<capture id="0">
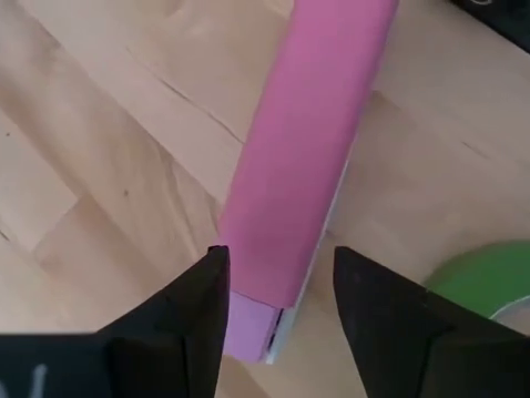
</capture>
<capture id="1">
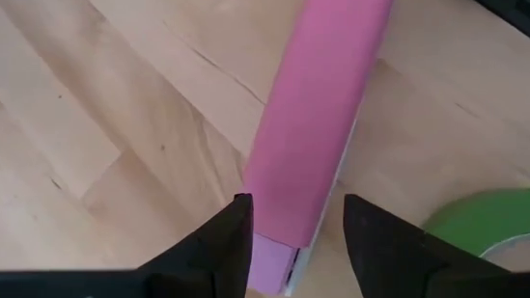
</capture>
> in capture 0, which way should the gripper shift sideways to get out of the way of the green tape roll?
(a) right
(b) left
b
